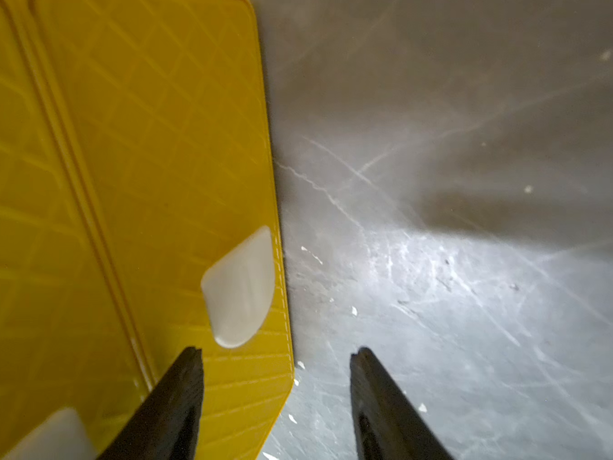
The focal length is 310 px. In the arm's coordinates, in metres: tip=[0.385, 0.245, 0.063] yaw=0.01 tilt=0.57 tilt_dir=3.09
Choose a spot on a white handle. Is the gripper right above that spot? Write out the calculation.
White handle: pixel (240, 288)
Going straight down, the gripper lands at: (336, 265)
Gap right in the picture ≈ -0.024 m
Gap up in the picture ≈ 0.004 m
Picture right, in the arm's axes = (cos(yaw), sin(yaw)) = (cos(0.01), sin(0.01)) = (1.000, 0.010)
Picture up, in the arm's axes = (-sin(yaw), cos(yaw)) = (-0.010, 1.000)
Move = gap right * picture right + gap up * picture up = -0.024 * (1.000, 0.010) + 0.004 * (-0.010, 1.000) = (-0.024, 0.004) m
Target = tip + move = (0.385, 0.245) + (-0.024, 0.004) = (0.361, 0.249) m
Length of the move = sqrt((-0.024)^2 + 0.004^2) = 0.024 m
Lined up (within 0.02 m)? 0.024 >= 0.02, so no
